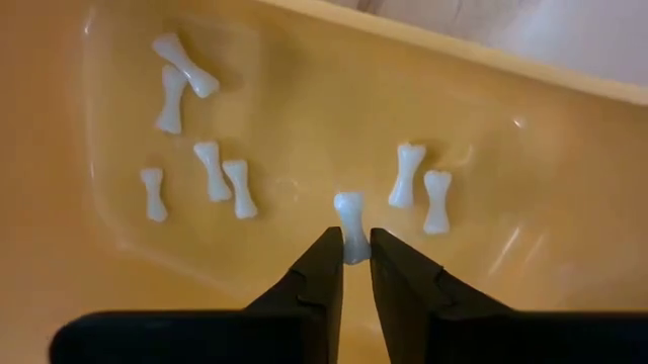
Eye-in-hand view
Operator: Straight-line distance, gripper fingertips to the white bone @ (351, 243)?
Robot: roughly 0.9 centimetres
